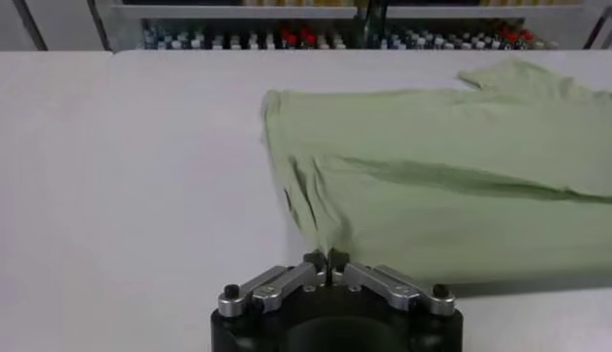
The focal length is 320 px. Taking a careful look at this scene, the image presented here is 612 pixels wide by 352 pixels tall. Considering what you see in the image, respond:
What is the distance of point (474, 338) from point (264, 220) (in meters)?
0.19

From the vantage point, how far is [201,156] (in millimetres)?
363

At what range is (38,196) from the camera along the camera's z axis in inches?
12.01

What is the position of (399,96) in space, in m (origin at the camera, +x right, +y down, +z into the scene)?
(0.141, -0.129, 0.479)

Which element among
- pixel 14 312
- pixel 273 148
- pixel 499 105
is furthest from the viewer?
pixel 499 105

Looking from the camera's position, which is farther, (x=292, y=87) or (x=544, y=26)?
(x=544, y=26)

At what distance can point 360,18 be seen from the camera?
120.6cm

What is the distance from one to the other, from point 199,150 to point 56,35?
1986 millimetres

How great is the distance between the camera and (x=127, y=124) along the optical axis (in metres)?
0.40

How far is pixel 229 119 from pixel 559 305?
1.302 ft

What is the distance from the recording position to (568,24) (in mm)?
1406

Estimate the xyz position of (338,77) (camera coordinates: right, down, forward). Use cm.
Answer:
(5.5, -17.3, 53.0)

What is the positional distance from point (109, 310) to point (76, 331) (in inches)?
0.85

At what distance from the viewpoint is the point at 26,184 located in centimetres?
31.7

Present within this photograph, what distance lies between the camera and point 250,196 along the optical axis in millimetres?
319

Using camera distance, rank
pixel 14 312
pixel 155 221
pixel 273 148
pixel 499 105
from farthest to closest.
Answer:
1. pixel 499 105
2. pixel 273 148
3. pixel 155 221
4. pixel 14 312

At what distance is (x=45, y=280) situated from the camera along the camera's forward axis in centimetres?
24.2

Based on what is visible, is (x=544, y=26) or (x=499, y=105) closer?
(x=499, y=105)

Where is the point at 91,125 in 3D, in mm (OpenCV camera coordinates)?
(-272, -70, 396)

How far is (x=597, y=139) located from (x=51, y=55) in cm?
86.7

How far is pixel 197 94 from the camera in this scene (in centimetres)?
46.6

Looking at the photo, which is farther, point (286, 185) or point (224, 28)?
point (224, 28)

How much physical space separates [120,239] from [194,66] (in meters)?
0.36
